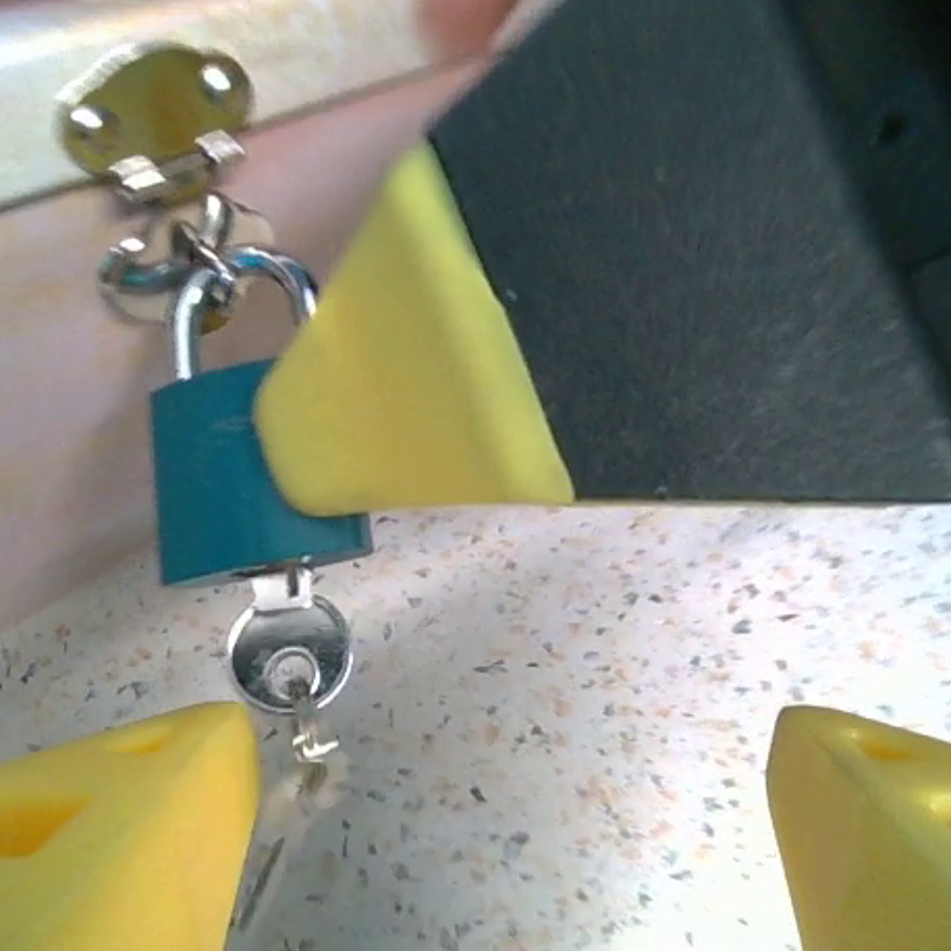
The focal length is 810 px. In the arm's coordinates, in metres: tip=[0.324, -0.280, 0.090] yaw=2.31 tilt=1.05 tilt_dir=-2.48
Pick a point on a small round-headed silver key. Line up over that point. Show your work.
Small round-headed silver key: at (289, 659)
Going straight down, the gripper lands at: (464, 839)
Offset right in the picture ≈ -0.027 m
Offset up in the picture ≈ 0.010 m
Picture right, in the arm's axes = (cos(yaw), sin(yaw)) = (cos(2.31), sin(2.31)) = (-0.674, 0.739)
Picture up, in the arm's axes = (-sin(yaw), cos(yaw)) = (-0.739, -0.674)
Move = offset right * picture right + offset up * picture up = -0.027 * (-0.674, 0.739) + 0.010 * (-0.739, -0.674) = (0.011, -0.027) m
Goal = tip + move = (0.324, -0.280) + (0.011, -0.027) = (0.335, -0.307) m
Distance to move = sqrt(0.011^2 + (-0.027)^2) = 0.029 m
Already lined up (within 0.02 m)? 0.029 >= 0.02, so no
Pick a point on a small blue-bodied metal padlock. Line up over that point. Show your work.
Small blue-bodied metal padlock: at (221, 503)
Going straight down, the gripper lands at: (464, 839)
Offset right in the picture ≈ -0.035 m
Offset up in the picture ≈ 0.022 m
Picture right, in the arm's axes = (cos(yaw), sin(yaw)) = (cos(2.31), sin(2.31)) = (-0.674, 0.739)
Picture up, in the arm's axes = (-sin(yaw), cos(yaw)) = (-0.739, -0.674)
Move = offset right * picture right + offset up * picture up = -0.035 * (-0.674, 0.739) + 0.022 * (-0.739, -0.674) = (0.007, -0.041) m
Goal = tip + move = (0.324, -0.280) + (0.007, -0.041) = (0.331, -0.321) m
Distance to move = sqrt(0.007^2 + (-0.041)^2) = 0.042 m
Already lined up (within 0.02 m)? 0.042 >= 0.02, so no
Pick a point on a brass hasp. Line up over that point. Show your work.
Brass hasp: at (150, 111)
Going straight down, the gripper lands at: (464, 839)
Offset right in the picture ≈ -0.047 m
Offset up in the picture ≈ 0.062 m
Picture right, in the arm's axes = (cos(yaw), sin(yaw)) = (cos(2.31), sin(2.31)) = (-0.674, 0.739)
Picture up, in the arm's axes = (-sin(yaw), cos(yaw)) = (-0.739, -0.674)
Move = offset right * picture right + offset up * picture up = -0.047 * (-0.674, 0.739) + 0.062 * (-0.739, -0.674) = (-0.014, -0.077) m
Goal = tip + move = (0.324, -0.280) + (-0.014, -0.077) = (0.310, -0.357) m
Distance to move = sqrt((-0.014)^2 + (-0.077)^2) = 0.078 m
Already lined up (within 0.02 m)? 0.078 >= 0.02, so no
